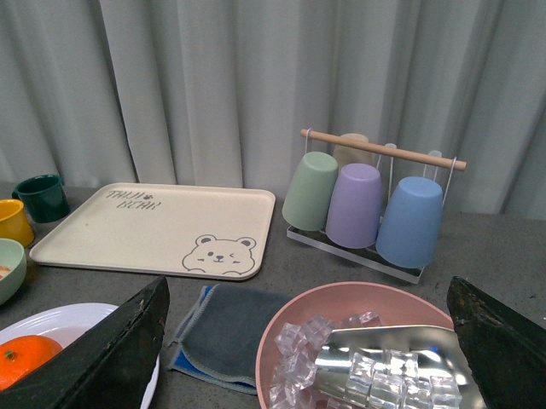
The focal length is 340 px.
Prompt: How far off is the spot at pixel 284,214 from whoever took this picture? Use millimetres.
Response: The depth is 545 mm.

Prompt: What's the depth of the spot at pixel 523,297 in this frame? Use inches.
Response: Roughly 18.7 in.

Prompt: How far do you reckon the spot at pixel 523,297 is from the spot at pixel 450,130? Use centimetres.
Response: 29.8 cm

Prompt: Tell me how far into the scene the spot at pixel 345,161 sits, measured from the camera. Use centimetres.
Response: Estimated at 56.0 cm.

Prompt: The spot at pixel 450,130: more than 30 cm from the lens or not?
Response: Yep

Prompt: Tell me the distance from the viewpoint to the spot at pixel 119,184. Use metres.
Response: The spot at pixel 119,184 sits about 0.751 m away.

